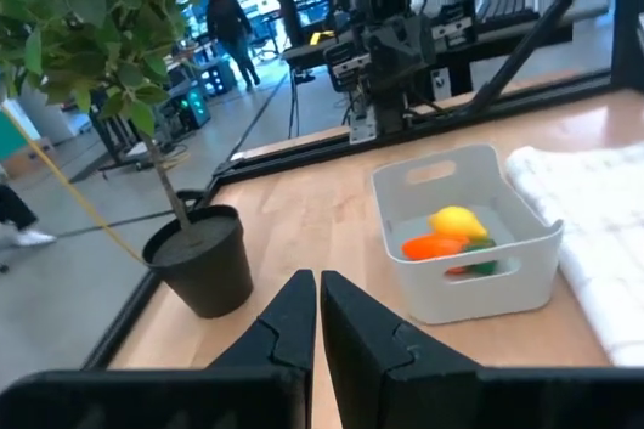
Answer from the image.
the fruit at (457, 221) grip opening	0.053 m
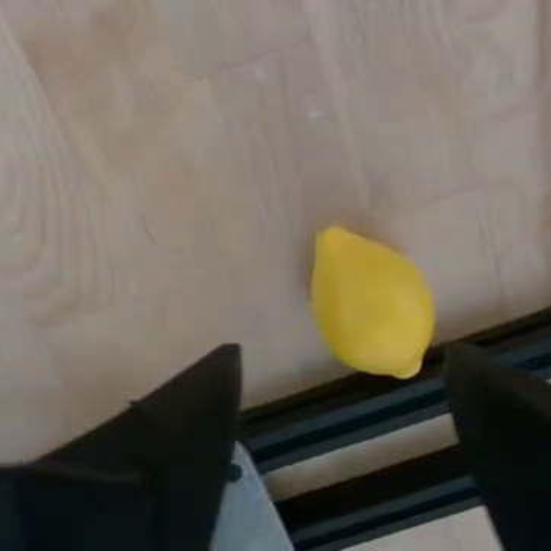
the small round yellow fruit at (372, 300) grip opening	0.043 m
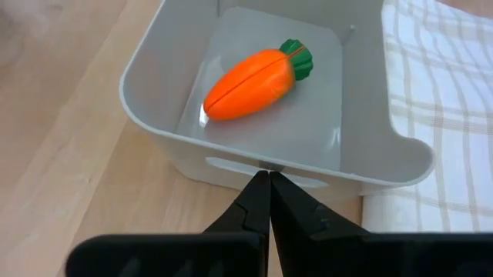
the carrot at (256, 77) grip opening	0.036 m
